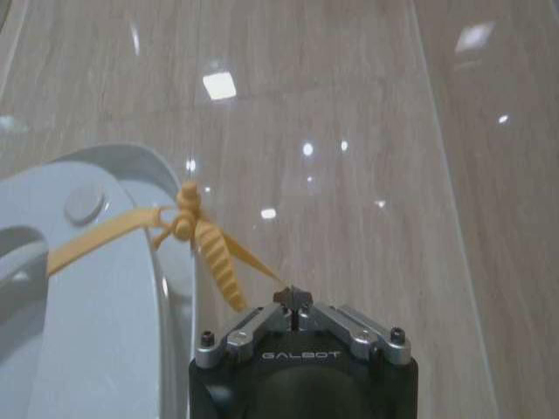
Q: What's the depth of point (338,258) in this frame?
a: 106 mm b: 217 mm c: 445 mm
A: c
Q: What distance separates point (134,106) from the camera?
a: 1089 mm b: 601 mm
A: b
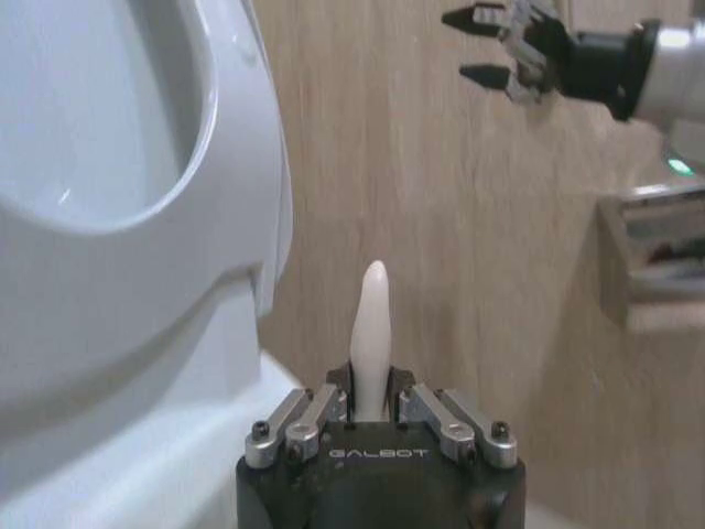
Q: What's the depth of point (484,341) in this frame?
a: 563 mm b: 368 mm c: 862 mm
A: a
Q: What distance separates point (196,485) from the camera?
a: 112 mm b: 238 mm
A: b
